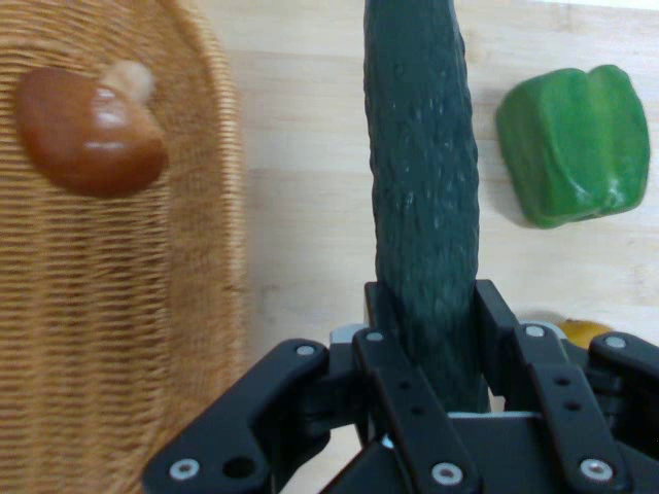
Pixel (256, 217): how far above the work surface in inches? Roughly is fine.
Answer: Its height is 0 in.
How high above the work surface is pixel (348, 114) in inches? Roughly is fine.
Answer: It's 0 in up.
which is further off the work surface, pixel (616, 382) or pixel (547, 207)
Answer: It's pixel (616, 382).
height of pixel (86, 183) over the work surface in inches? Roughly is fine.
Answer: Its height is 2 in.
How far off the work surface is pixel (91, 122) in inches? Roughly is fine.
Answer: It's 3 in up.
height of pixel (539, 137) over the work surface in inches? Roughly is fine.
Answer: It's 2 in up.
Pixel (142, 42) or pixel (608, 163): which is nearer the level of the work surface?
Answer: It's pixel (142, 42).
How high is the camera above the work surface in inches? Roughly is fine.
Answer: The camera is at 14 in.
